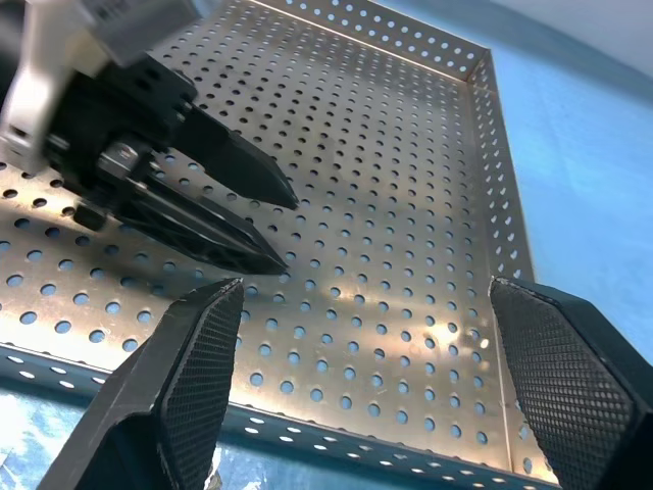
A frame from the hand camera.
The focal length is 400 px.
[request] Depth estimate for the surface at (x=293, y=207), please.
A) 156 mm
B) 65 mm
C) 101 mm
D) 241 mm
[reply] D
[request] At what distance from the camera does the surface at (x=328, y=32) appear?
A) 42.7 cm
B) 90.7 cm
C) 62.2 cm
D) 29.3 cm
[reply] A
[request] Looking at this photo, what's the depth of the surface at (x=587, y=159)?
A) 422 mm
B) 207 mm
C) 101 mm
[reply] A
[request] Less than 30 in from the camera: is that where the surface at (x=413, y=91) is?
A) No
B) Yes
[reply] B
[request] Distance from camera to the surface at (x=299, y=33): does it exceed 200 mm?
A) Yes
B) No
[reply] A
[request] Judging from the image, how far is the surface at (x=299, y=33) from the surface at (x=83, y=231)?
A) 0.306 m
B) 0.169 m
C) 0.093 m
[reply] A
